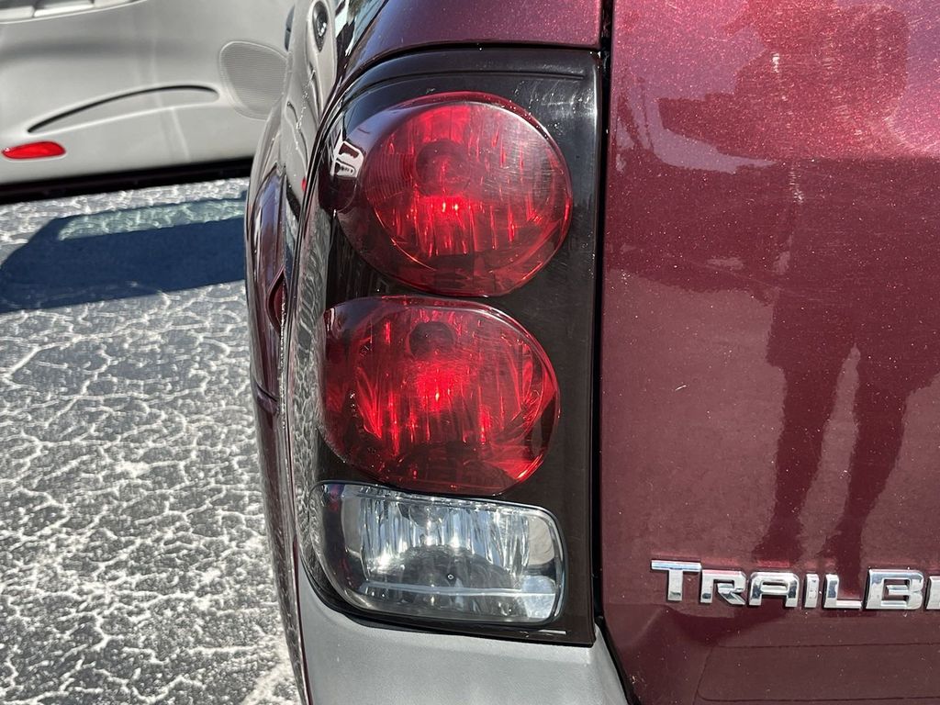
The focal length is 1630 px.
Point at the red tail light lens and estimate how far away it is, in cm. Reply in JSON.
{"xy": [436, 395], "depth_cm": 110.5}
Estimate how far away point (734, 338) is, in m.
1.059
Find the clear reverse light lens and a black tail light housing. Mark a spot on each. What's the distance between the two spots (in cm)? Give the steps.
Clear reverse light lens: pixel (437, 553), depth ≈ 114.3 cm
Black tail light housing: pixel (452, 345), depth ≈ 109.1 cm
Offset across the image ≈ 14.6 cm
Depth offset = 114.3 − 109.1 = 5.2 cm
Total distance = √(offset across the image² + depth offset²) = √(14.6² + 5.2²) = 15.5 cm
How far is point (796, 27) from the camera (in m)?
1.017
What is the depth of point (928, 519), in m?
1.105
